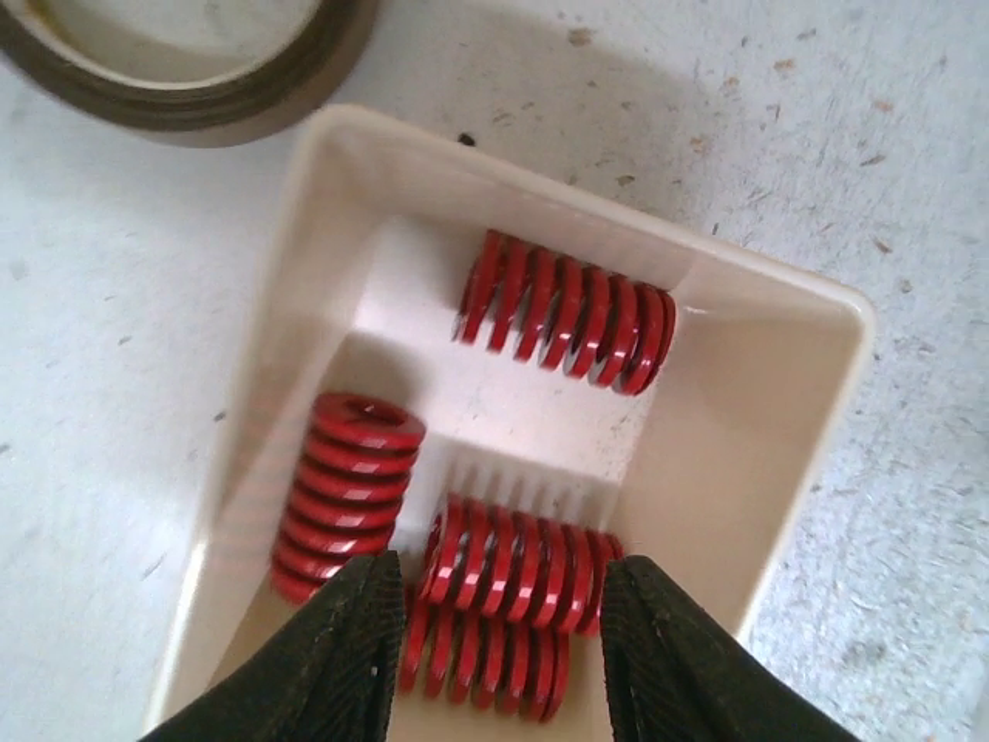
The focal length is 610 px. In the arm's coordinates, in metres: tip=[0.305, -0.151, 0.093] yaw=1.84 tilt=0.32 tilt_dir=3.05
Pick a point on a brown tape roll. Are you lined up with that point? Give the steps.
Brown tape roll: pixel (218, 112)
Spot straight below the gripper: (477, 450)
Gap right in the image ≈ -0.061 m
Gap up in the image ≈ 0.090 m
Image right, in the arm's axes = (cos(yaw), sin(yaw)) = (cos(1.84), sin(1.84)) = (-0.266, 0.964)
Image up, in the arm's axes = (-sin(yaw), cos(yaw)) = (-0.964, -0.266)
Move = gap right × image right + gap up × image up = -0.061 × (-0.266, 0.964) + 0.090 × (-0.964, -0.266) = (-0.071, -0.083) m
Target = tip + move = (0.305, -0.151) + (-0.071, -0.083) = (0.234, -0.234) m
Distance to move = √((-0.071)² + (-0.083)²) = 0.109 m
Lined up (within 0.02 m)? 0.109 ≥ 0.02, so no
